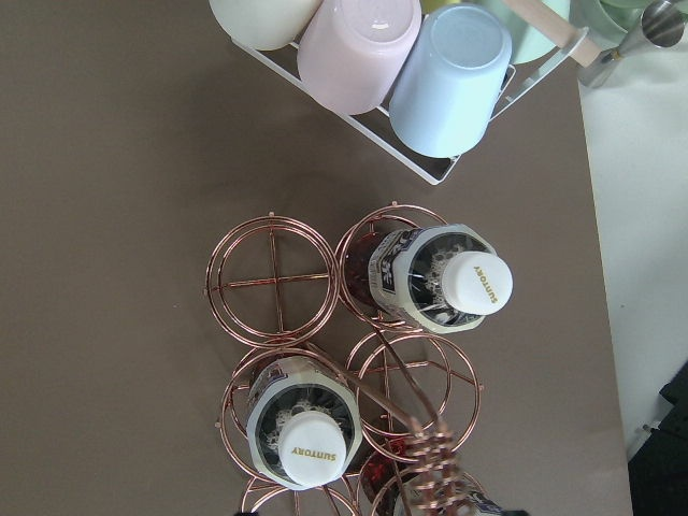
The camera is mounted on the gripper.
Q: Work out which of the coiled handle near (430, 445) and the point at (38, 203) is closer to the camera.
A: The coiled handle near (430, 445).
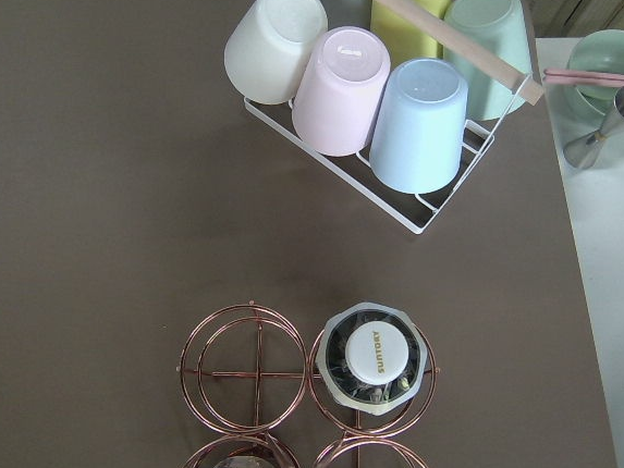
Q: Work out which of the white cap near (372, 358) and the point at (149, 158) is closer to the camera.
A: The white cap near (372, 358).
